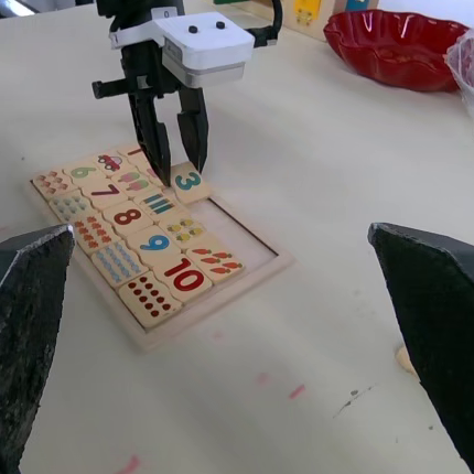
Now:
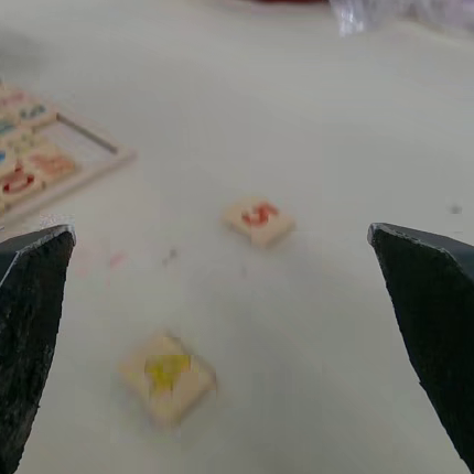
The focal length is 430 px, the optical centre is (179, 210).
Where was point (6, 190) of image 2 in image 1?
[177, 285]
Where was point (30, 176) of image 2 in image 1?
[198, 272]
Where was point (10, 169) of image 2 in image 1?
[176, 259]
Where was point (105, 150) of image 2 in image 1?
[265, 251]
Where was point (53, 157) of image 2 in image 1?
[216, 251]
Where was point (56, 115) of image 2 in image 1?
[208, 198]
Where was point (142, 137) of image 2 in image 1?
[297, 240]
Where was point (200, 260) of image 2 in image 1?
[383, 405]
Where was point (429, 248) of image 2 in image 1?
on the gripper
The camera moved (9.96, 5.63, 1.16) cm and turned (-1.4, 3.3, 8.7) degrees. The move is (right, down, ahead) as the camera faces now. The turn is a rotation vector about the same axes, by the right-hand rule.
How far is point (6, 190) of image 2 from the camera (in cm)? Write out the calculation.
In image 1: (177, 285)
Lens distortion: small
Without the rotation = (177, 285) rotated by (1.4, -3.3, -8.7) degrees = (163, 276)
Parallax in x = 163 - 6 = 157 px
Pixels from centre = 163 - 179 = -16 px
Depth = (focal length × move right - pixels from centre × move ahead) / parallax = (430 × 9.96 - (-16) × 1.16) / 157 = (4282.8 - (-18.56)) / 157 = 4301.36 / 157 = 27.4 cm
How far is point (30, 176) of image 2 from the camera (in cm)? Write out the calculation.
In image 1: (198, 272)
Lens distortion: small
Without the rotation = (198, 272) rotated by (1.4, -3.3, -8.7) degrees = (182, 260)
Parallax in x = 182 - 30 = 152 px
Pixels from centre = 182 - 179 = 3 px
Depth = (focal length × move right - pixels from centre × move ahead) / parallax = (430 × 9.96 - 3 × 1.16) / 152 = (4282.8 - 3.48) / 152 = 4279.32 / 152 = 28.2 cm
